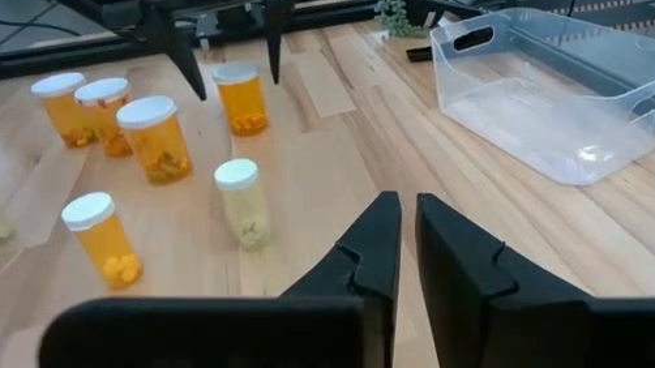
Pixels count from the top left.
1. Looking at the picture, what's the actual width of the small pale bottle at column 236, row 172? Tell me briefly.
1.1 inches or so.
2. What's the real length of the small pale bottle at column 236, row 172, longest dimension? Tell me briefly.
Probably 2.6 inches.
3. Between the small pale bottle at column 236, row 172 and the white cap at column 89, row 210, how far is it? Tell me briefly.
They're about 3.4 inches apart.
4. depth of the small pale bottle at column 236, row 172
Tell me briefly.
Roughly 10.8 inches from the viewpoint.
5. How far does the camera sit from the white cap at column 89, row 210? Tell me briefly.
Somewhere near 9.9 inches.
